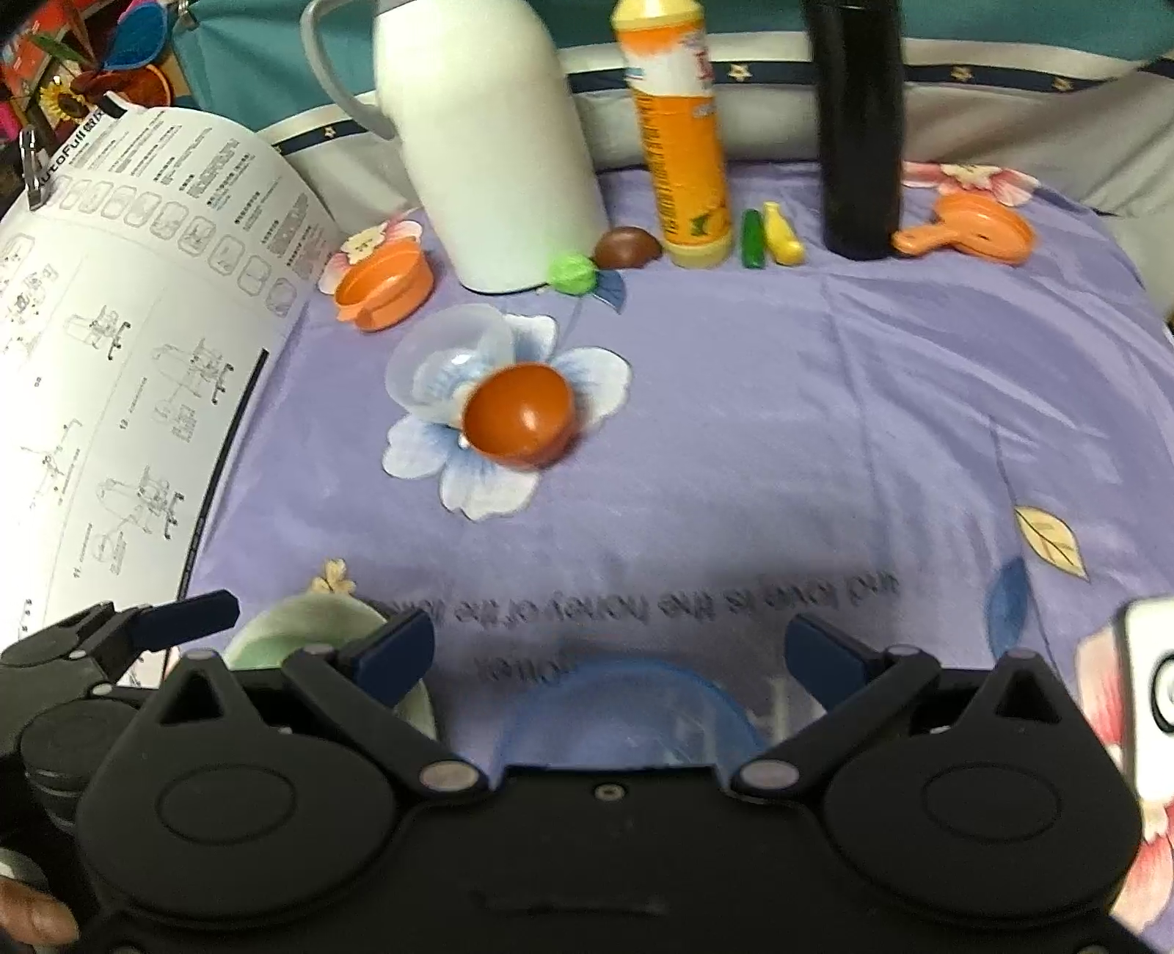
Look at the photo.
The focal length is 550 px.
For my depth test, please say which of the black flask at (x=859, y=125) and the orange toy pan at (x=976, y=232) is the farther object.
orange toy pan

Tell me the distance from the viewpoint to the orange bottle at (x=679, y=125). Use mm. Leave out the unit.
286

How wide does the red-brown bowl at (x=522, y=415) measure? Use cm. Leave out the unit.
6.4

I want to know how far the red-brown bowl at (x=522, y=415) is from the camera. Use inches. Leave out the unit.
12.6

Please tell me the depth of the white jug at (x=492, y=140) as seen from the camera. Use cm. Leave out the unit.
31.6

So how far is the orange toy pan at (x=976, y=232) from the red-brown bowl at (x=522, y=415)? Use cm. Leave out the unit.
39.8

